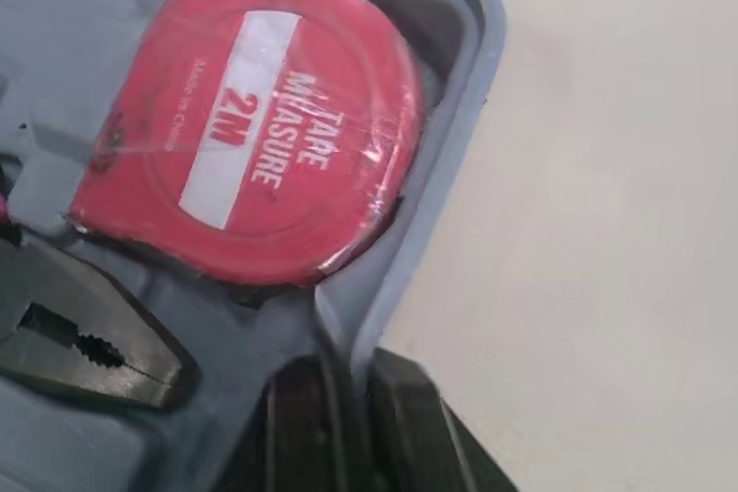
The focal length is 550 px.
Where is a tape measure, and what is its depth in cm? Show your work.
Pixel: (255, 151)
Edges: (130, 75), (401, 179)
Span in the image = sqrt((401 - 130)**2 + (179 - 75)**2) = 290 px
Actual span ~ 5.2 cm
Distance = focal length * actual span / span in the image = 550 * 5.2 / 290 = 9.9 cm
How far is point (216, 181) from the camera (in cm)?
9.3
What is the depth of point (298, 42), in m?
0.094
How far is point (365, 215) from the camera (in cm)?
9.1
